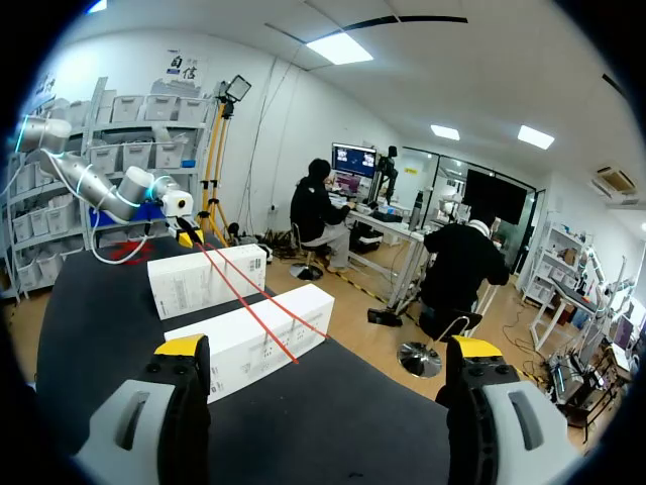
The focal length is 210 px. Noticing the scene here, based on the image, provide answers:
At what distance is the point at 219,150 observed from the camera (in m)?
1.809

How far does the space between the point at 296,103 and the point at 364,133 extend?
1.927 metres

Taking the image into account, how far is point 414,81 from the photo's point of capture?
2.032 meters

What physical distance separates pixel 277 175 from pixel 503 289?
14.391ft

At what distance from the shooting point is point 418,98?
2528 millimetres

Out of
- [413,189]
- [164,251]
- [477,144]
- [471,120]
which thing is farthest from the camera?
[413,189]

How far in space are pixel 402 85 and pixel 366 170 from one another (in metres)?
1.559

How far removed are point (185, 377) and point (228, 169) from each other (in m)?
2.697

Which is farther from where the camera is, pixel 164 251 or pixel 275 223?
pixel 275 223

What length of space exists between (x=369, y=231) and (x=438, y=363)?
2.462m

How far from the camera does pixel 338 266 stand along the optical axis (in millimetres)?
2349

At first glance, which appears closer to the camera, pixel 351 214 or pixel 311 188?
pixel 311 188

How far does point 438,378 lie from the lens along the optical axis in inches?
45.39

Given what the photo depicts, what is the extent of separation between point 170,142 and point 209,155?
407 millimetres

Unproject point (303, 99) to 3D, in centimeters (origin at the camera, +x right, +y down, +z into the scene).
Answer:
(-37.9, -221.0, 261.6)

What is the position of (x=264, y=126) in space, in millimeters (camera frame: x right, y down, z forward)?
(-839, -1588, 2397)

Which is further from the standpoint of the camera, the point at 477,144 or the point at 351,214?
the point at 477,144

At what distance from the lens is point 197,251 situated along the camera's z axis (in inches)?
25.26

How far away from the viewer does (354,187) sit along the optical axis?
8.269 feet

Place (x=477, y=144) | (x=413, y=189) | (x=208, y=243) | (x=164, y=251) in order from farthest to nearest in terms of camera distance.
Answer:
(x=413, y=189) → (x=477, y=144) → (x=208, y=243) → (x=164, y=251)

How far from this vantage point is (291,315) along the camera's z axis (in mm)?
300

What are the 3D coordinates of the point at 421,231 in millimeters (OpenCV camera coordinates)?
(821, -137, 1758)

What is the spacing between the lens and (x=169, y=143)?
1219 mm
